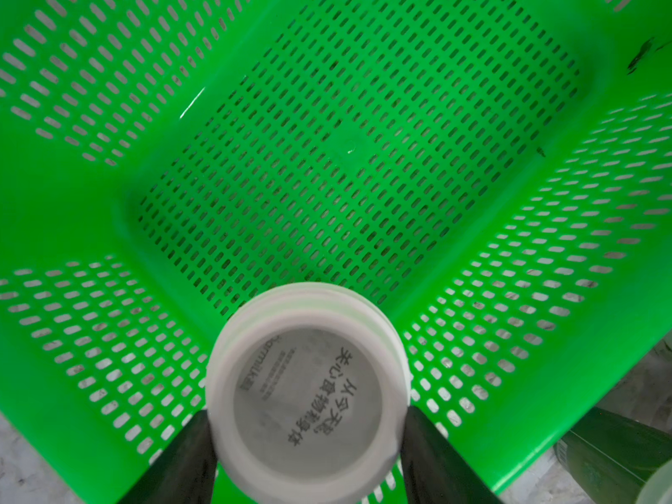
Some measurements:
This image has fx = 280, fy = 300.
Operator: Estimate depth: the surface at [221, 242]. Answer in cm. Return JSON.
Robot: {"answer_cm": 18.7}
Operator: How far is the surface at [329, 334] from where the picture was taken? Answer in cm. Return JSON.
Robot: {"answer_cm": 9.2}
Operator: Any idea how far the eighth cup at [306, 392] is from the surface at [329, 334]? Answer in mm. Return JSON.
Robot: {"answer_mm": 21}
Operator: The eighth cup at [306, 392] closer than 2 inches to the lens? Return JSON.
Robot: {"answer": false}
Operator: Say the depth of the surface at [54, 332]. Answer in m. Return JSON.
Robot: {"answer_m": 0.118}
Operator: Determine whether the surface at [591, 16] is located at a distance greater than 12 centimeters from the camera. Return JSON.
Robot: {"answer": true}
